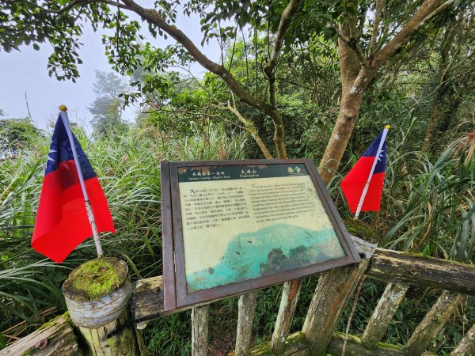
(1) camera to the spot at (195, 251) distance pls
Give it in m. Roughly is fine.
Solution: 0.90 m
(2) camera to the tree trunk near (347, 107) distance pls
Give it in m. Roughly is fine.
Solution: 1.94 m
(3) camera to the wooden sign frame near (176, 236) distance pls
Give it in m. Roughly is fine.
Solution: 0.90 m
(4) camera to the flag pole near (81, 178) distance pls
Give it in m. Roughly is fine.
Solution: 0.93 m
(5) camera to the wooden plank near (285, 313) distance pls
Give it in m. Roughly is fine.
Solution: 1.24 m
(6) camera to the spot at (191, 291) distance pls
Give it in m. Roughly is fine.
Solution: 0.84 m
